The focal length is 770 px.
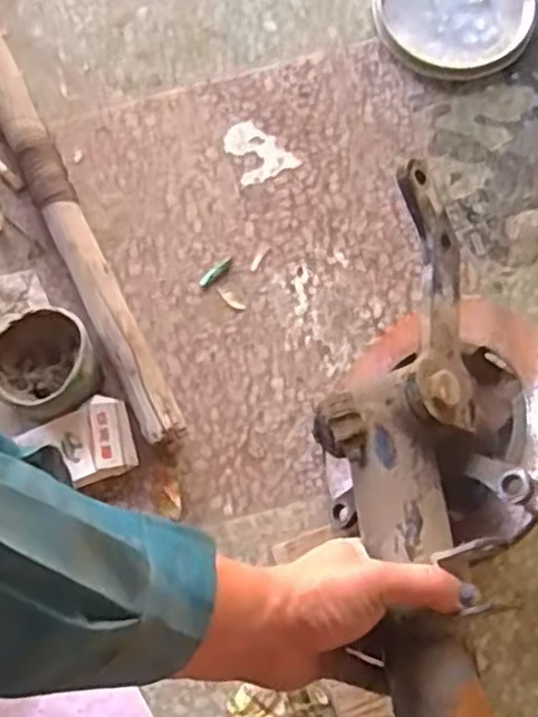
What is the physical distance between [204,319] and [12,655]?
0.429 metres

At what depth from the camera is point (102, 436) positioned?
636mm

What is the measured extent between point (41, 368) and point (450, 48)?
19.11 inches

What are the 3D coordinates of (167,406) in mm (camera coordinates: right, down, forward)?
(-83, 41, 624)

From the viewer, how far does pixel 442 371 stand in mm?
516

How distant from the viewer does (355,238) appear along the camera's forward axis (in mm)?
717

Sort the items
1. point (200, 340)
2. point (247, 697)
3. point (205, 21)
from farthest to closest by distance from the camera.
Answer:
1. point (205, 21)
2. point (200, 340)
3. point (247, 697)

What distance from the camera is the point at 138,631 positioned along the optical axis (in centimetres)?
32.9

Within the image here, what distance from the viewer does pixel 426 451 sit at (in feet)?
1.695

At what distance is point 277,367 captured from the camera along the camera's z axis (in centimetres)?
68.0

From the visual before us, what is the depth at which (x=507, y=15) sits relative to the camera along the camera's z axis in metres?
0.782

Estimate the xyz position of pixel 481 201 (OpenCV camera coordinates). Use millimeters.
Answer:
(191, -138, 731)

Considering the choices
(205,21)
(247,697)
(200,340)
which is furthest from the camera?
(205,21)

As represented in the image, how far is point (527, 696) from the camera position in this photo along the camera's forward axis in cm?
60.8

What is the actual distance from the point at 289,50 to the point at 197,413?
0.362 meters

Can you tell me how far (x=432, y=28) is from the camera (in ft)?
2.551

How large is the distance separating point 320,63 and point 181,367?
0.322m

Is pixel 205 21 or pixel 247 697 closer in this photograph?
pixel 247 697

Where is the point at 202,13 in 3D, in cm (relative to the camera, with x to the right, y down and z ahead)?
(-6.7, -32.9, 78.7)

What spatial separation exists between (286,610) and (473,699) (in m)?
0.127

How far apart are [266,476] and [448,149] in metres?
0.349
